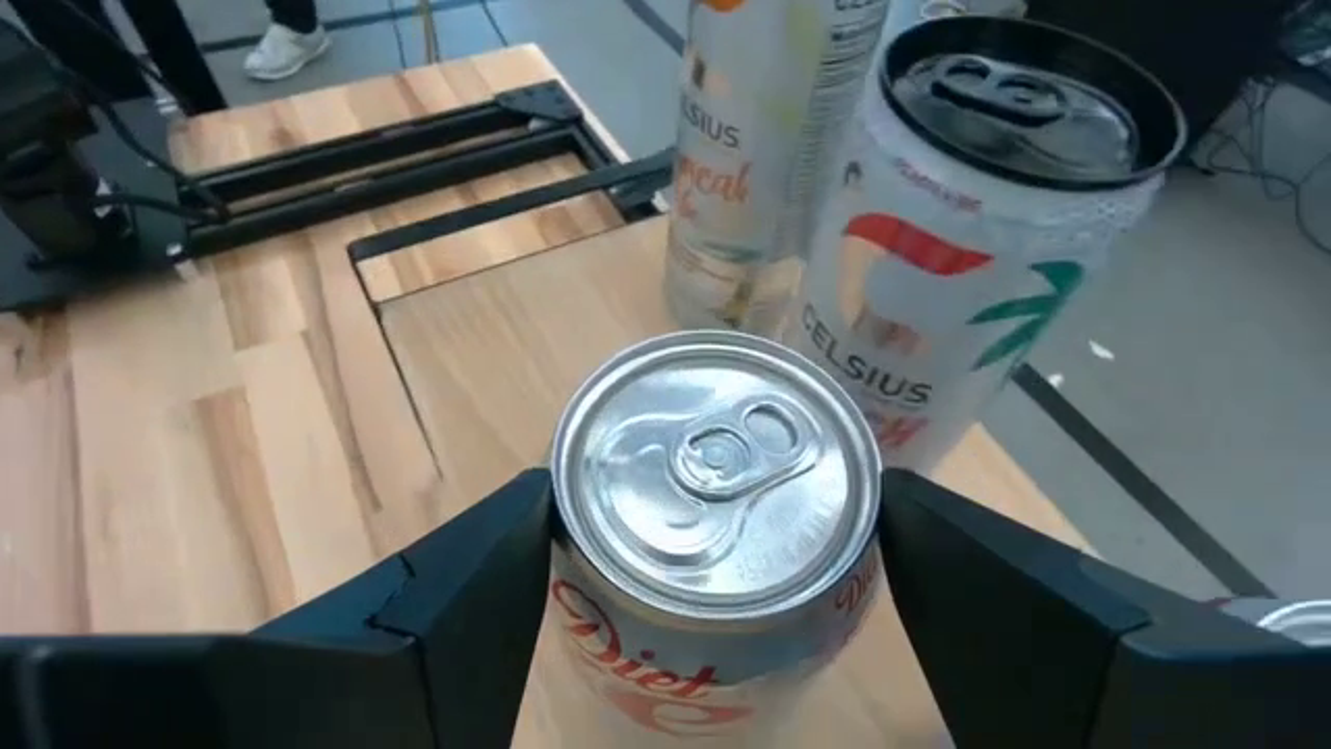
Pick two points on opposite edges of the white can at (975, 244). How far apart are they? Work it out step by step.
Real size ≈ 5.3 cm
Edges: (828, 181), (1079, 289)
Apparent size = sqrt((1079 - 828)^2 + (289 - 181)^2) = 273 px
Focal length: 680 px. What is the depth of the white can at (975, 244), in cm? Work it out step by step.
Distance = focal length * real size / apparent size = 680 * 5.3 / 273 = 13.2 cm
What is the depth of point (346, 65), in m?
2.174
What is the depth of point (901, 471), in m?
0.105
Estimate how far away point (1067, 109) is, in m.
0.126
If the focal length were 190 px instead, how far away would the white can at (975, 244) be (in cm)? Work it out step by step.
Distance = focal length * real size / apparent size = 190 * 5.3 / 273 = 3.7 cm
